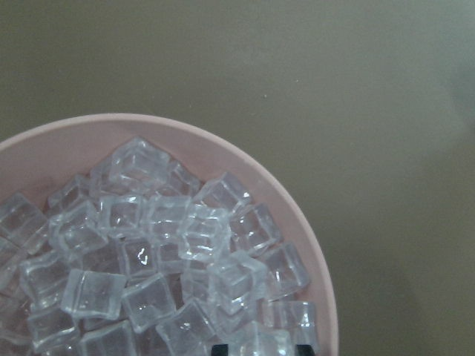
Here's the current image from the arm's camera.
A gripper closing on the ice seen at 93,293 needs an opening of about 28 millimeters.
The distance from the camera to the ice seen at 93,293 is 179 millimeters.
